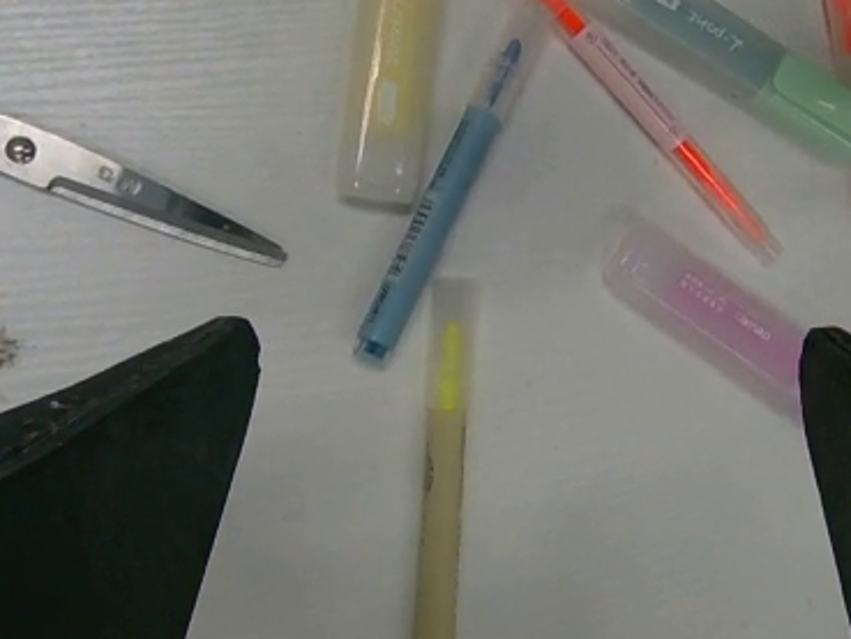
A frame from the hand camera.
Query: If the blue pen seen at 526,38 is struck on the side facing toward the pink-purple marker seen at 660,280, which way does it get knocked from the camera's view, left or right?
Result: Left.
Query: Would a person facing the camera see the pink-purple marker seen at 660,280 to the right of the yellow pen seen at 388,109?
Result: No.
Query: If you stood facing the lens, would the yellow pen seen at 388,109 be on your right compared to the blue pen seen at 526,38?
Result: Yes.
